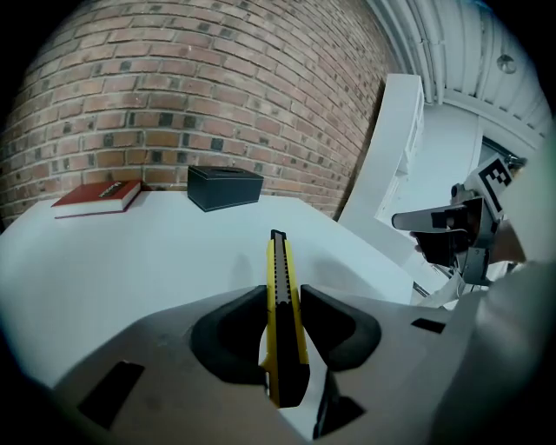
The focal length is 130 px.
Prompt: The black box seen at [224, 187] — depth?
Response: ~31.2 centimeters.

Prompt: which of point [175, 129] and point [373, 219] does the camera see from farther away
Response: Point [373, 219].

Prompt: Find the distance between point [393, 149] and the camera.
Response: ~62.2 centimeters.

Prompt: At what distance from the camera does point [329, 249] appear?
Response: ~30.9 centimeters.

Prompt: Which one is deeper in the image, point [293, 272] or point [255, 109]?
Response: Point [255, 109].

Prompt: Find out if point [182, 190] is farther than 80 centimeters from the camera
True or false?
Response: False.

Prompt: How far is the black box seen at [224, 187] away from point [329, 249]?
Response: ~30.6 centimeters.

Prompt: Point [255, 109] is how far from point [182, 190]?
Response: ~38.2 centimeters.

